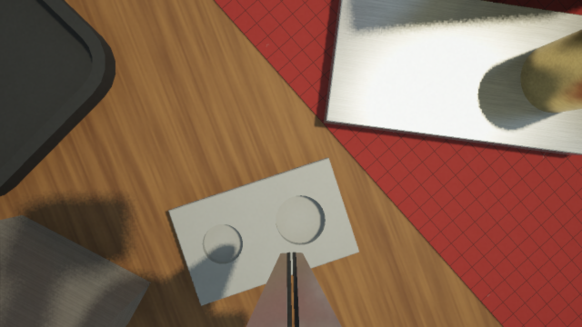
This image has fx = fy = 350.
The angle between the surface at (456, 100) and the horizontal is 0°.
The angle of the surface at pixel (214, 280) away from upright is 90°.
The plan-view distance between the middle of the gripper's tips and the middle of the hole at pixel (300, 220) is 0.007 m.
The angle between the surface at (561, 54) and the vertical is 0°.
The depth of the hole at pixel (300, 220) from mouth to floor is 0.004 m.
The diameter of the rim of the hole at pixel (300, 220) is 0.025 m.
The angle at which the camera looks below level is 88°.
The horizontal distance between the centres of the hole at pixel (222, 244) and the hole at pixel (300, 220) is 0.041 m.
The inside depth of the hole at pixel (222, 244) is 0.004 m.
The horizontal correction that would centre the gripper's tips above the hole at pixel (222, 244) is 0.034 m.
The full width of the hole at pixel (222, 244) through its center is 0.020 m.
